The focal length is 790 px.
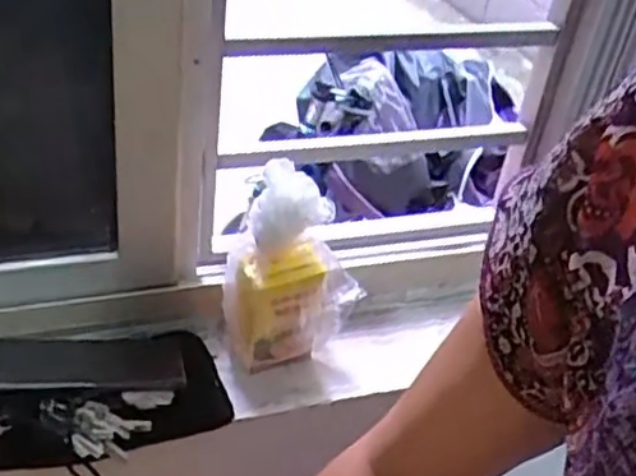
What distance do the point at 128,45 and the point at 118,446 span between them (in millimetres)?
322

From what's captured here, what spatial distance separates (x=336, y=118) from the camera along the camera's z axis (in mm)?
1441

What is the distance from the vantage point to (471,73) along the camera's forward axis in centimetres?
178.8

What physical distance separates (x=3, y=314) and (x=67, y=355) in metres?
0.07

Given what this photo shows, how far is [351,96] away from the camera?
147.5 cm

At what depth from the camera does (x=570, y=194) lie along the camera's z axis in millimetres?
294

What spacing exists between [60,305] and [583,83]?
1.749 feet

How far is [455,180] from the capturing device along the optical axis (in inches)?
68.50

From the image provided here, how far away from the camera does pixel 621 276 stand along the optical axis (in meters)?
0.26

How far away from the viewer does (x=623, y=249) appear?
262 millimetres

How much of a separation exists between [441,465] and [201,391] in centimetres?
26.7

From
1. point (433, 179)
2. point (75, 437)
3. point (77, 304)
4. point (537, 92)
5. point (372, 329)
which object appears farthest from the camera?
point (433, 179)

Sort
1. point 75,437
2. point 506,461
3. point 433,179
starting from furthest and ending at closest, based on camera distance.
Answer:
point 433,179
point 75,437
point 506,461

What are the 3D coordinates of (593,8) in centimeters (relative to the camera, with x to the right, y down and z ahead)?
(26.4, -22.1, 77.8)

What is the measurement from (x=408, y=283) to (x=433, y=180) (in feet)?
3.31

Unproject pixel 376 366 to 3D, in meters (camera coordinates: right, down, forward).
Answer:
(0.053, 0.118, 0.721)

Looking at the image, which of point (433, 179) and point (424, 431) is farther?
point (433, 179)

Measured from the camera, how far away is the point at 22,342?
646 mm

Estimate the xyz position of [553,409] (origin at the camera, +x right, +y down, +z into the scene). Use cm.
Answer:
(9.9, 7.2, 33.5)

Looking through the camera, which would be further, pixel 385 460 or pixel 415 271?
pixel 415 271

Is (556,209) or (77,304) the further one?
(77,304)

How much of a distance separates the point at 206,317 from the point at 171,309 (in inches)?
1.40

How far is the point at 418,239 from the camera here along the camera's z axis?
2.891 ft
